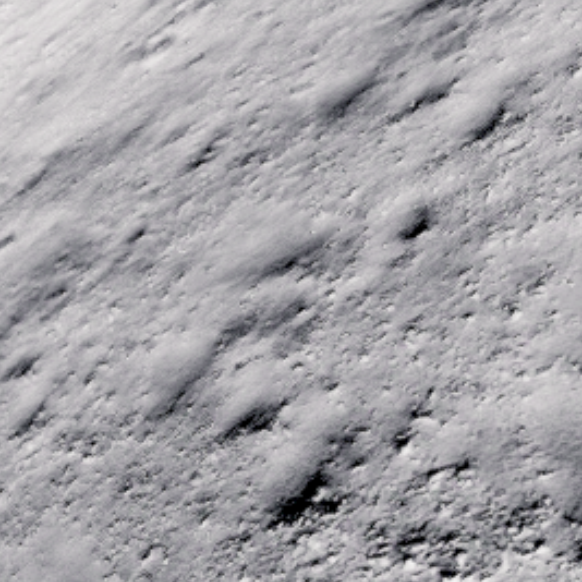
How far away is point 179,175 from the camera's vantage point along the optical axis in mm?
9746

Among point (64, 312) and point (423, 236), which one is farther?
point (64, 312)

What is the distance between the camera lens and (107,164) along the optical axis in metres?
11.2

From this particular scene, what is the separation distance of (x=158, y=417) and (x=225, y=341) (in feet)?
3.32

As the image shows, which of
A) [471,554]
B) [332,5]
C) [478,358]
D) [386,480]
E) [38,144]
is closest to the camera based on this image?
[471,554]

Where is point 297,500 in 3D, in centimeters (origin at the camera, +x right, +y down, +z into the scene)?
(4, 160, 512)

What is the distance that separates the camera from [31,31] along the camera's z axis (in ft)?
55.5

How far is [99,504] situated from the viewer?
6.30 meters

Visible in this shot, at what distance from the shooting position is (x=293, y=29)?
423 inches

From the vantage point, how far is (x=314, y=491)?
5.09 meters

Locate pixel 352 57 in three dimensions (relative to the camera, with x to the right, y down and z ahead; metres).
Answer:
(0.76, -2.90, 9.37)

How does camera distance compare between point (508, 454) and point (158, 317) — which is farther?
point (158, 317)

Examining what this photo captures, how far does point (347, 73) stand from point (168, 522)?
607 cm

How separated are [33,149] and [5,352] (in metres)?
5.41

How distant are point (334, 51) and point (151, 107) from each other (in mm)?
3447

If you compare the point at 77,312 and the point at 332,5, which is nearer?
the point at 77,312

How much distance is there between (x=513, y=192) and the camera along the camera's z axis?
6.24m

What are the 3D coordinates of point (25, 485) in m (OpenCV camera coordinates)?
(-2.84, 2.08, 7.14)

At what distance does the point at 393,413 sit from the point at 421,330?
799 millimetres

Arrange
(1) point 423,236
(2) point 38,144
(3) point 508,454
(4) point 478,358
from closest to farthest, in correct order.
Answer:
(3) point 508,454 → (4) point 478,358 → (1) point 423,236 → (2) point 38,144

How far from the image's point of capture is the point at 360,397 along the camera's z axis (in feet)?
18.1

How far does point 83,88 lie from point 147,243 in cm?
600

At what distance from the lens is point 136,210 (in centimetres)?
973
